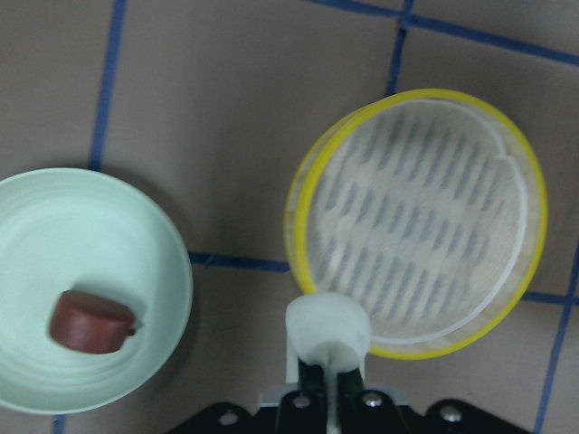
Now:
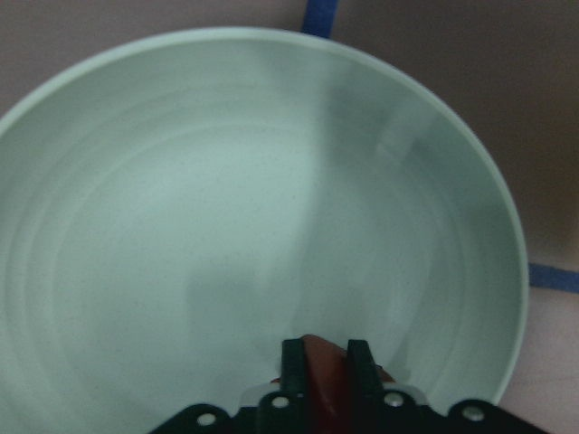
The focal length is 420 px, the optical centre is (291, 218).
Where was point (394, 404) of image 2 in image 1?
on the gripper
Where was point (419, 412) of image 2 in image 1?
on the gripper
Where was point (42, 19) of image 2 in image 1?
out of view
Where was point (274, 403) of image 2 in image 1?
on the gripper
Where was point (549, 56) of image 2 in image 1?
out of view
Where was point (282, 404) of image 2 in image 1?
on the gripper
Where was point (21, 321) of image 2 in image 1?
out of view
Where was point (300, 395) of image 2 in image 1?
on the gripper
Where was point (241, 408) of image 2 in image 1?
on the gripper
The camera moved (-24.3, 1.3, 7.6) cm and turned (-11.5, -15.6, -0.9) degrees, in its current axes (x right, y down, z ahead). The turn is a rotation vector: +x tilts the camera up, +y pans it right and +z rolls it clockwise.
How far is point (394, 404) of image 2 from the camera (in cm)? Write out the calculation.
In image 1: it moves with the camera, so can't triangulate
Estimated depth ≈ 11.1 cm
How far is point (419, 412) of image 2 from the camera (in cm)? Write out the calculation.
In image 1: it moves with the camera, so can't triangulate
Estimated depth ≈ 10.9 cm
